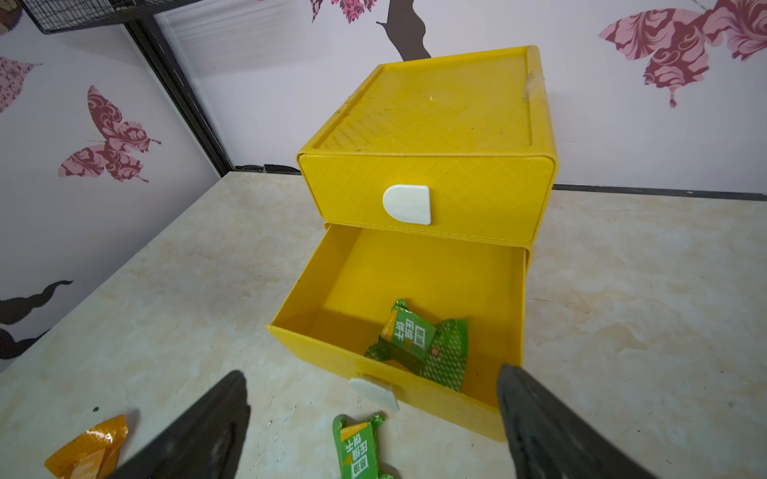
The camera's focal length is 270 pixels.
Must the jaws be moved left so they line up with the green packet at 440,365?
No.
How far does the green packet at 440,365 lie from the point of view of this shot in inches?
8.4 inches.
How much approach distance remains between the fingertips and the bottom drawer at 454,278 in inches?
6.6 inches.
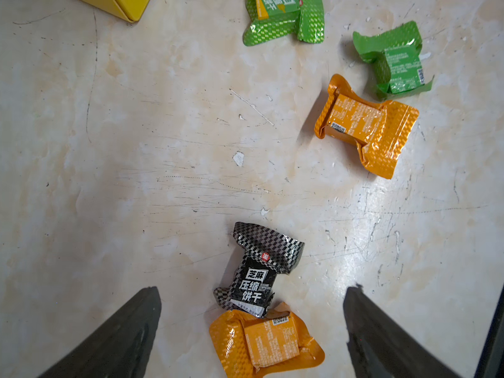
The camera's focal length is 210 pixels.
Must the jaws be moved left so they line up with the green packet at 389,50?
No.
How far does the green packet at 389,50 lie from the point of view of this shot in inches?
7.7 inches.
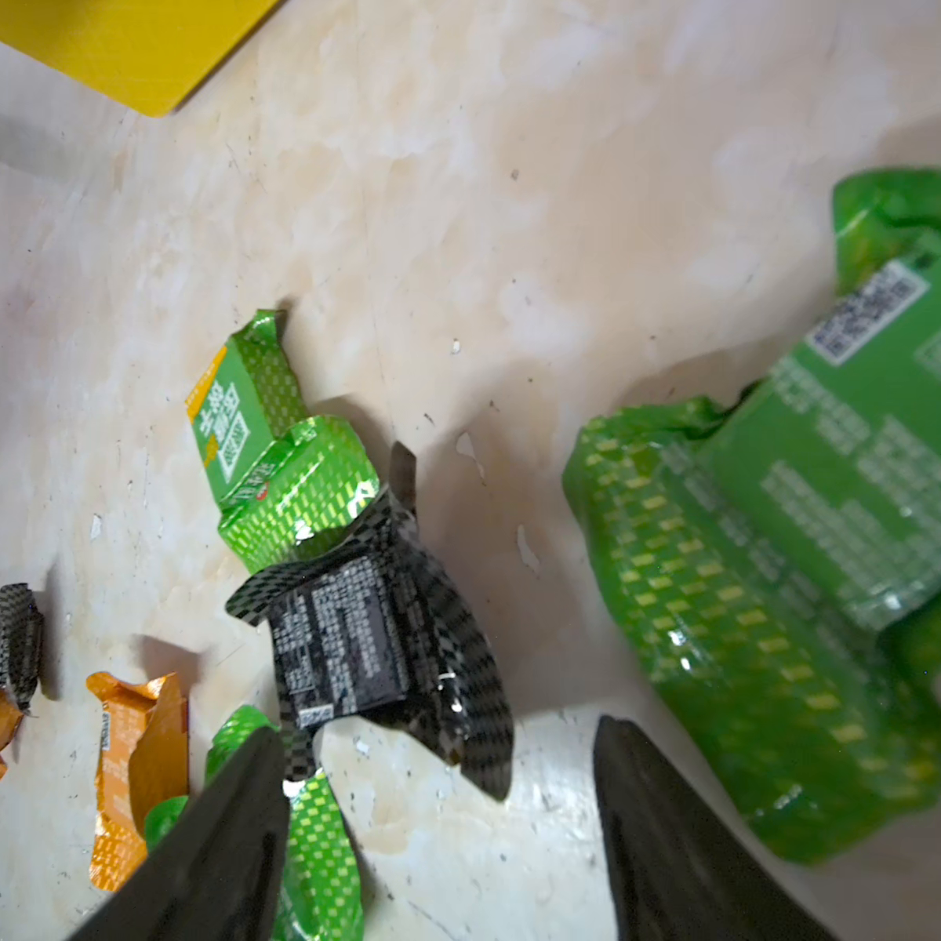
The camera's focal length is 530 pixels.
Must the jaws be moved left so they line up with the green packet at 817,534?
No.
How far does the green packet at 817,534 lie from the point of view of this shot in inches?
3.0 inches.
